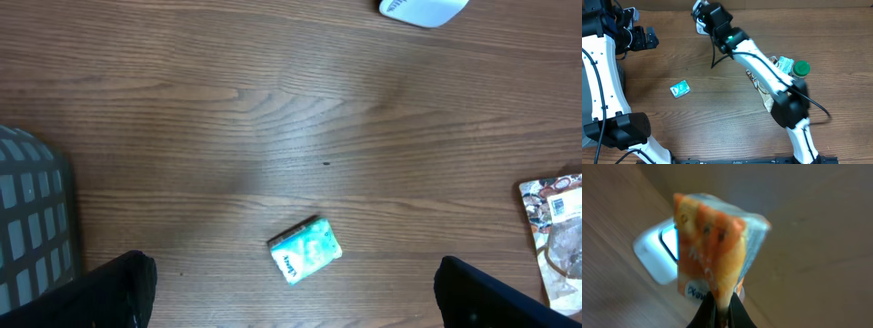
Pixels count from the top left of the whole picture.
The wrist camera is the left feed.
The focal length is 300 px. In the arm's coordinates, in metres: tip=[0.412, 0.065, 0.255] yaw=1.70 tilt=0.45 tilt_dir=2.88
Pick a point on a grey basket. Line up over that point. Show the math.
Grey basket: pixel (27, 219)
Where the gripper would land: (251, 184)
Gap right in the picture ≈ -0.172 m
Gap up in the picture ≈ -0.016 m
Picture right, in the arm's axes = (cos(yaw), sin(yaw)) = (cos(1.70), sin(1.70)) = (-0.129, 0.992)
Picture up, in the arm's axes = (-sin(yaw), cos(yaw)) = (-0.992, -0.129)
Move = gap right × picture right + gap up × picture up = -0.172 × (-0.129, 0.992) + (-0.016) × (-0.992, -0.129) = (0.038, -0.169) m
Target = tip + move = (0.412, 0.065) + (0.038, -0.169) = (0.450, -0.104) m
Length of the move = √(0.038² + (-0.169)²) = 0.173 m
Already lined up (within 0.02 m)? 0.173 ≥ 0.02, so no
